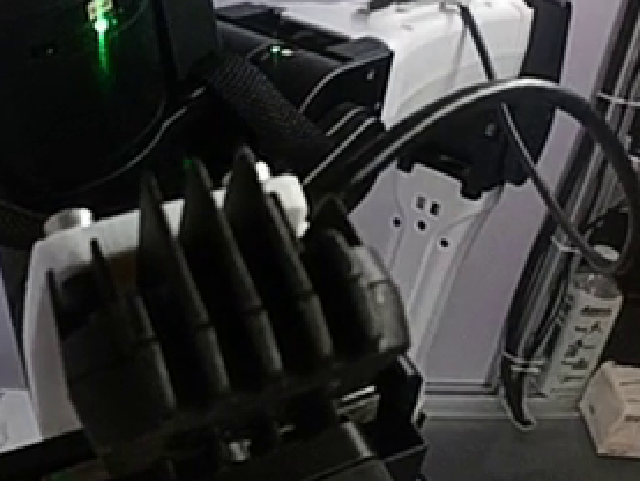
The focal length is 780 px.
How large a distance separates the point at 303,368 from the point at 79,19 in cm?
10.4

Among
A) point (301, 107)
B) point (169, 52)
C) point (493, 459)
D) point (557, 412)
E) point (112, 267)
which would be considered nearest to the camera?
point (112, 267)

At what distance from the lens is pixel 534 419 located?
847 millimetres

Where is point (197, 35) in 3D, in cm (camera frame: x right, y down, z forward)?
(-3.2, -5.3, 19.7)

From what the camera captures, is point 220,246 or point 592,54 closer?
point 220,246

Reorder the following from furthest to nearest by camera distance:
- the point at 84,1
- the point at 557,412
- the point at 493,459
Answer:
the point at 557,412, the point at 493,459, the point at 84,1

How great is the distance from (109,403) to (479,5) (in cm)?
33.2

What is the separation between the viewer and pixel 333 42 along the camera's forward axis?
0.878ft

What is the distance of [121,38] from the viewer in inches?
6.35

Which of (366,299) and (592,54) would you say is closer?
(366,299)

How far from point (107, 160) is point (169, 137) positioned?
24 millimetres

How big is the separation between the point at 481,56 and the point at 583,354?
58.9 centimetres

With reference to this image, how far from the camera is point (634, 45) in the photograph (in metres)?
0.690

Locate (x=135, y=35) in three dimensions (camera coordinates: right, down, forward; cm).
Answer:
(-4.1, -4.5, 16.6)

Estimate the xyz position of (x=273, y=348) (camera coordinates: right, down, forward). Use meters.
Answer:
(-0.004, 0.010, 0.074)

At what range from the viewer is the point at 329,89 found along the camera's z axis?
0.787 ft

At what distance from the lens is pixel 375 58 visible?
25.8cm

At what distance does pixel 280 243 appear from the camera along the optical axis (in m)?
0.077

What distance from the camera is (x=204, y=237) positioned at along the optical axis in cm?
7.6

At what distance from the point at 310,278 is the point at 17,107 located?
0.102 meters

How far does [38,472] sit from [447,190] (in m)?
0.384

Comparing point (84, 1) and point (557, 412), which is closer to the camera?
point (84, 1)

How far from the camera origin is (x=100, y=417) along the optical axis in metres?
0.072
